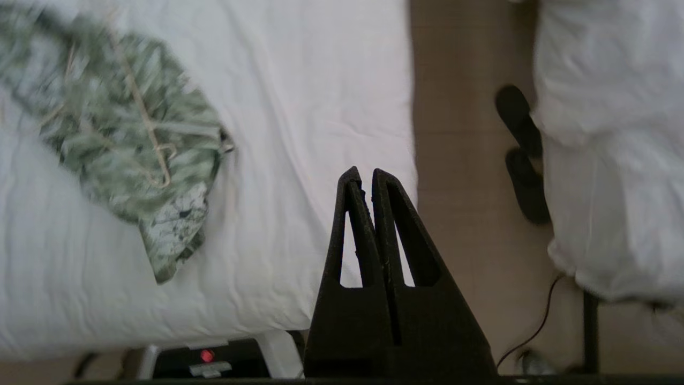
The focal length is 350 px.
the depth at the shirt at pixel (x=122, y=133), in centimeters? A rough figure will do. 56
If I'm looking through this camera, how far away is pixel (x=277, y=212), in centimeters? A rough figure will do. 59
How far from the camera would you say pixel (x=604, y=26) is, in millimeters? 663
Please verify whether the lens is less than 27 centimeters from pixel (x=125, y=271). No.
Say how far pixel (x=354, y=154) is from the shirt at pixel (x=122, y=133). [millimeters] 386
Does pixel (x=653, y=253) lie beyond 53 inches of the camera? No.
